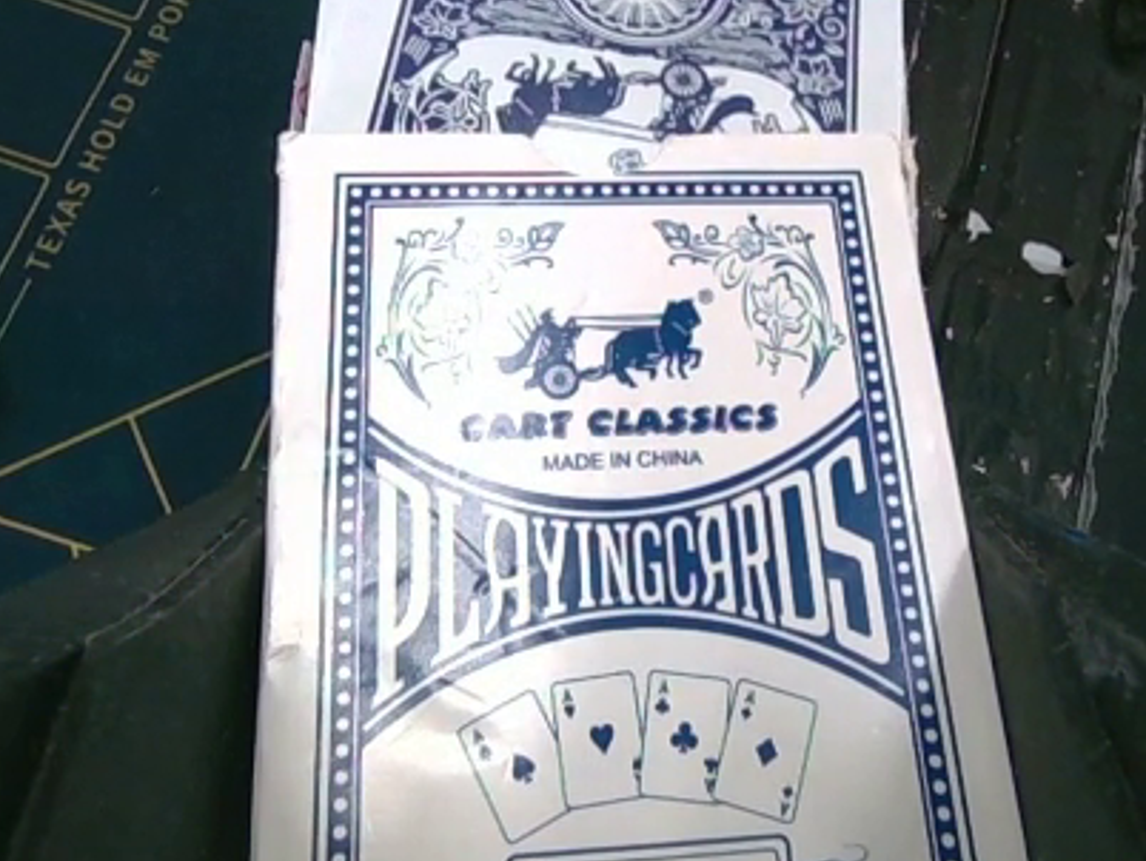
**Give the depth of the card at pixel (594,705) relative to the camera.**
Its depth is about 0.092 meters.

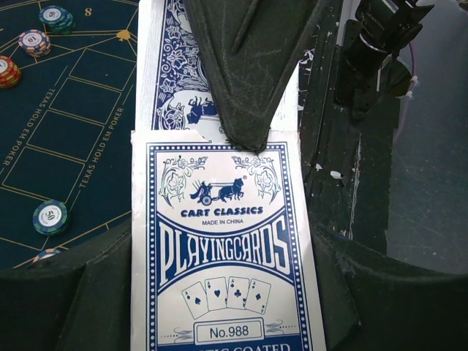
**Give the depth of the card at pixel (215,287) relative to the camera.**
Its depth is about 0.095 meters.

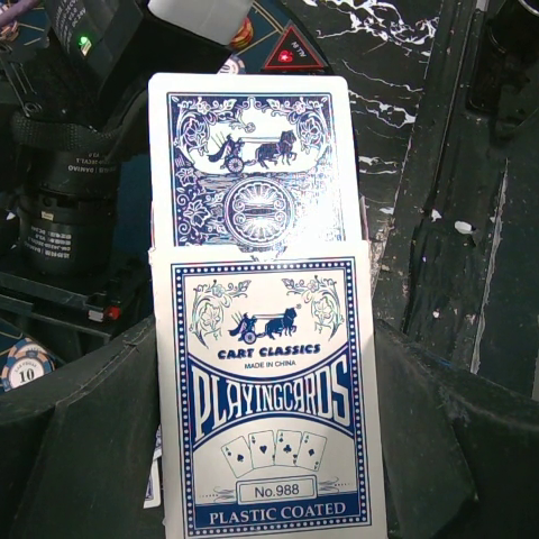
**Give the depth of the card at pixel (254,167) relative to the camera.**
Its depth is about 0.135 meters.

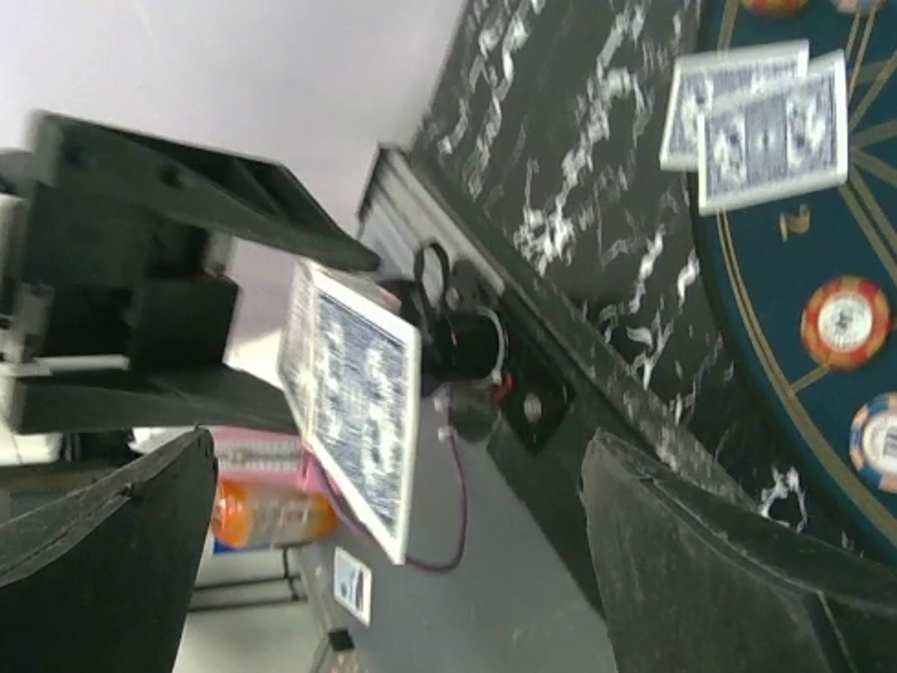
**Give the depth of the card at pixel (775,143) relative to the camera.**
Its depth is about 0.394 meters.

